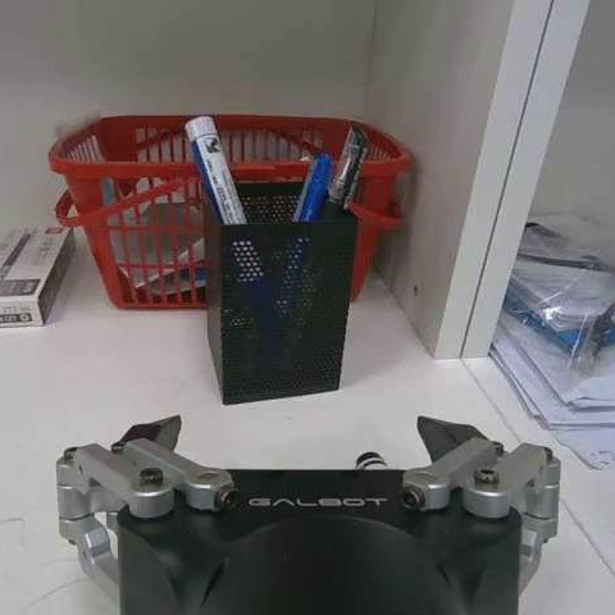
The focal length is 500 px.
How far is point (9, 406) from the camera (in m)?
0.28
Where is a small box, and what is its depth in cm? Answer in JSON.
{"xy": [13, 288], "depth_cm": 35.7}
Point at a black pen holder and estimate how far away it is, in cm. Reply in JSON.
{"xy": [279, 272], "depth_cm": 25.9}
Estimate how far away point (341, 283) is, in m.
0.27
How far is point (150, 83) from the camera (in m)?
0.45
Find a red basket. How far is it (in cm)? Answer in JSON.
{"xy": [130, 167], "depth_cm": 30.4}
